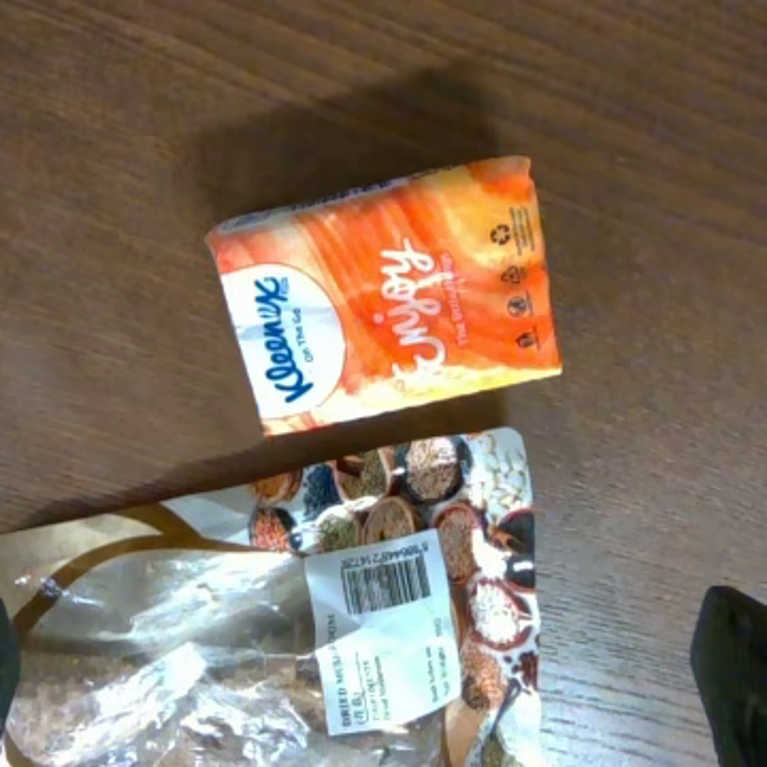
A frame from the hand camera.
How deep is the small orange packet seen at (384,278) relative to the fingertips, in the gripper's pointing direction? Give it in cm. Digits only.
8
